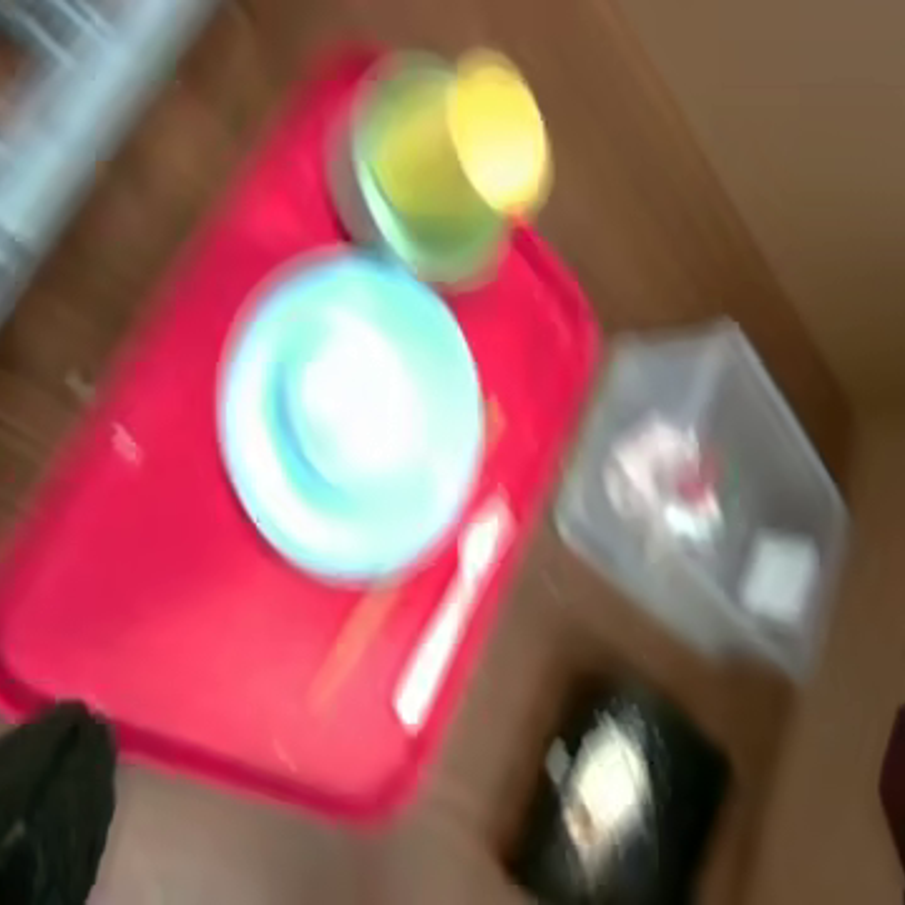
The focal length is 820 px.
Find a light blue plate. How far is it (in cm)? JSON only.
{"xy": [350, 385], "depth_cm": 47.7}
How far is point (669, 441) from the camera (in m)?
0.61
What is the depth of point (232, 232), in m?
0.42
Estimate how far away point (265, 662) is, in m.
0.45
